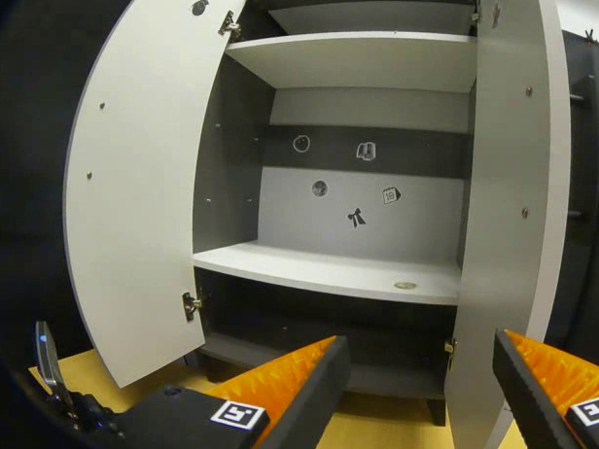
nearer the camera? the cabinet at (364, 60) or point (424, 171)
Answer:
Should be the cabinet at (364, 60).
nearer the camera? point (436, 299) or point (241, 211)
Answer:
Should be point (436, 299).
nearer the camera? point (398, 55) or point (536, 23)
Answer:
Should be point (536, 23).
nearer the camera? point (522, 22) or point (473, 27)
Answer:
Should be point (522, 22).
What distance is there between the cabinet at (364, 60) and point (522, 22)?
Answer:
The distance is about 0.390 metres.
